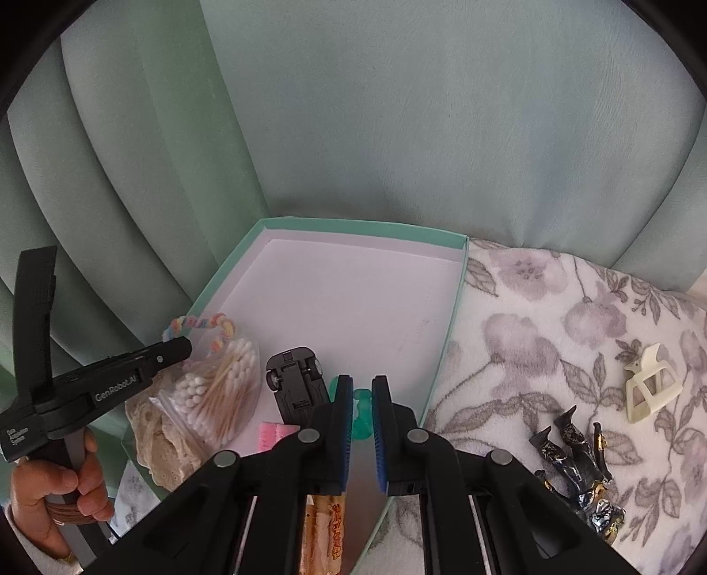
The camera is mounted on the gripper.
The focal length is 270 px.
* **the surface at [476, 317] depth from viewpoint (cm):** 19
* **true distance the surface at [315, 512] to the surface at [476, 317] (cm):** 17
* **the surface at [142, 182] distance from lens (cm):** 15
* **measured distance the surface at [177, 238] to the surface at [511, 248] (cm):** 31
* **the surface at [315, 512] depth (from camera) (cm):** 10
* **the surface at [532, 155] camera distance (cm):** 14
* **range the surface at [174, 435] to the surface at [532, 155] (cm):** 32
